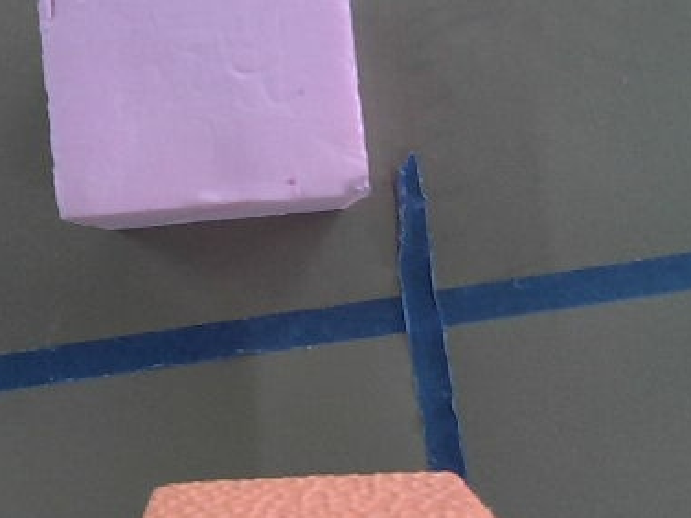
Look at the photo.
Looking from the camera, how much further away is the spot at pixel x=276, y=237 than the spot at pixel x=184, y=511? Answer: 0.098 m
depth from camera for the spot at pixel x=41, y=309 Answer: 0.222 m
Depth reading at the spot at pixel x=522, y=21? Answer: 0.234 m
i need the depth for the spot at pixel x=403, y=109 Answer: 0.231 m
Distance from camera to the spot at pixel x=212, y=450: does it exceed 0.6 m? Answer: no
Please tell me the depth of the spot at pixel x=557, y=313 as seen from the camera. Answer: 0.235 m
